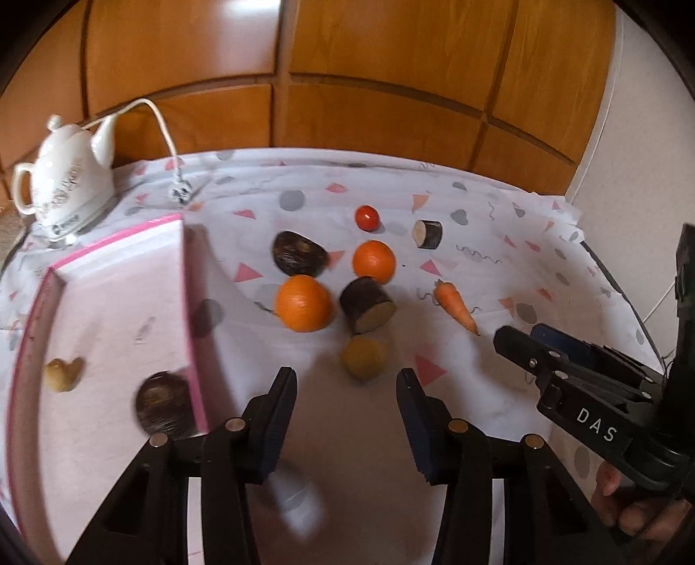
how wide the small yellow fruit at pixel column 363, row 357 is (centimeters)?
2.8 cm
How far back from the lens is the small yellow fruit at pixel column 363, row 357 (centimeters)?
16.5 cm
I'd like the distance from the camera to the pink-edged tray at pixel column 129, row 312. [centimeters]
16.8 cm
